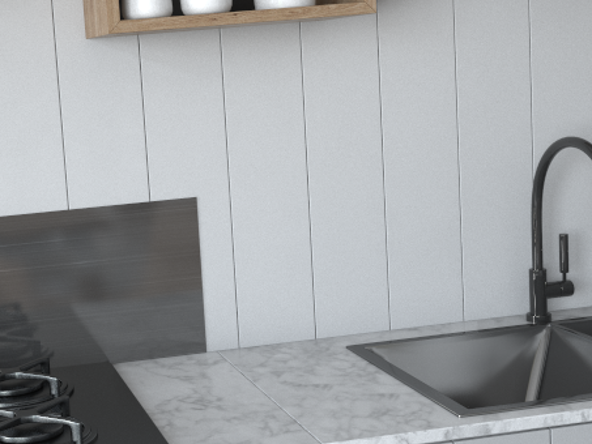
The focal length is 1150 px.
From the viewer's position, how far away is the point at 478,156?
7.64 feet

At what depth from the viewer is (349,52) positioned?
222 cm

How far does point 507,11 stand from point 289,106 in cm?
46

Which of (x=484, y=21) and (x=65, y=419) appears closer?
(x=65, y=419)

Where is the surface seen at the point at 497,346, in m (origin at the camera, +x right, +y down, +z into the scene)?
(0.37, 0.23, 2.26)

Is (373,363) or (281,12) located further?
(373,363)

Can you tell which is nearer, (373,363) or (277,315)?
(373,363)

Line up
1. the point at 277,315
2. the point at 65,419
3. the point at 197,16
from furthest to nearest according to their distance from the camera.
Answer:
the point at 277,315 > the point at 197,16 > the point at 65,419

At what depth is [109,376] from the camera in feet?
6.67

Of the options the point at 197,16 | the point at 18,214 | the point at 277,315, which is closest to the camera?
the point at 197,16

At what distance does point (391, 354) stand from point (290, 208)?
0.33 metres

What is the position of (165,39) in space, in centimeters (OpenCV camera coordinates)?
(-24, -33, 210)

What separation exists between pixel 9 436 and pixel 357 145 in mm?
918

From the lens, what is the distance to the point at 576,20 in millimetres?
2357

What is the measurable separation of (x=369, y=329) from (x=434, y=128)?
406 millimetres

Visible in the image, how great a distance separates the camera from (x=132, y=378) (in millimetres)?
2041

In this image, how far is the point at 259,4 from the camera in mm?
1958

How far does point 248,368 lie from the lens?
2076 mm

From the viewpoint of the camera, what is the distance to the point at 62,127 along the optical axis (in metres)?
2.07

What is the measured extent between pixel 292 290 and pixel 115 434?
61cm

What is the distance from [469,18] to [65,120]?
80 cm

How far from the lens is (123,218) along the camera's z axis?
2.11 meters

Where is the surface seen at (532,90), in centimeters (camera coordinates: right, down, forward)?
(45, -25, 235)
